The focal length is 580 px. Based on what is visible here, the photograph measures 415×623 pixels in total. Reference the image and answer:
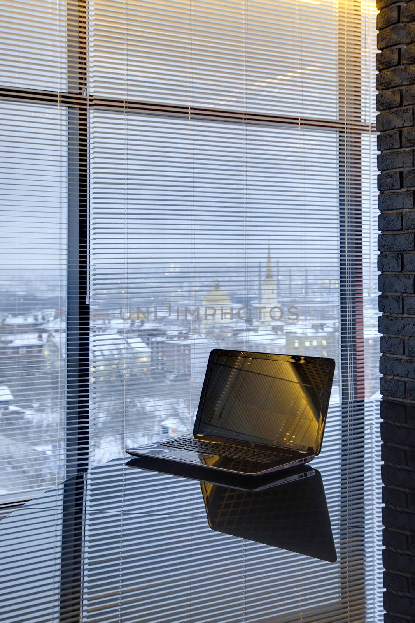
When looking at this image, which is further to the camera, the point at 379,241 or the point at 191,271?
the point at 191,271

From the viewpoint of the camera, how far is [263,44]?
2.87 metres

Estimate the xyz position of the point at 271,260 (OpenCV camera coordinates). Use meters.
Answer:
(0.33, -0.26, 2.94)

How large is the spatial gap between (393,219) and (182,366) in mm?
1163

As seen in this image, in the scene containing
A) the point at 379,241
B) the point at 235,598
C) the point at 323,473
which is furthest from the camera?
the point at 379,241

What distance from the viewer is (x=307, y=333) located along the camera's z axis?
3.00m

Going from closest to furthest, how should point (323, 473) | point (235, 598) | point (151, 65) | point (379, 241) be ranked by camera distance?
point (235, 598) < point (323, 473) < point (379, 241) < point (151, 65)

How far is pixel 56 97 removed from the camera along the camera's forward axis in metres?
2.45

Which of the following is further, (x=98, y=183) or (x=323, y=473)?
(x=98, y=183)

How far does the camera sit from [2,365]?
7.91ft

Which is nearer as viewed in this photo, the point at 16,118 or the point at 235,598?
the point at 235,598

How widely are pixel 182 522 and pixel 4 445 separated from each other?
165 cm

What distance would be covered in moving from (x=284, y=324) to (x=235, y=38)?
1.43m

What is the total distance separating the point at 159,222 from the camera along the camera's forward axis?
2.69 metres

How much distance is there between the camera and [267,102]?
2910mm

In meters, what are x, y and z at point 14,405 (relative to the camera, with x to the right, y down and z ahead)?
(-0.81, 0.40, 2.43)

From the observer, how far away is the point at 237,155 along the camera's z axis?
112 inches

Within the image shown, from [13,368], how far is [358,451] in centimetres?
156

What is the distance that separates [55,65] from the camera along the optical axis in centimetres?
245

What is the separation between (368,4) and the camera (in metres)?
3.07

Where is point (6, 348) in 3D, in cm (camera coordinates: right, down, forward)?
(-84, 15, 242)

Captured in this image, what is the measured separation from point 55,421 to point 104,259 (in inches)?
29.0

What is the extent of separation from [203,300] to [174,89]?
3.26ft
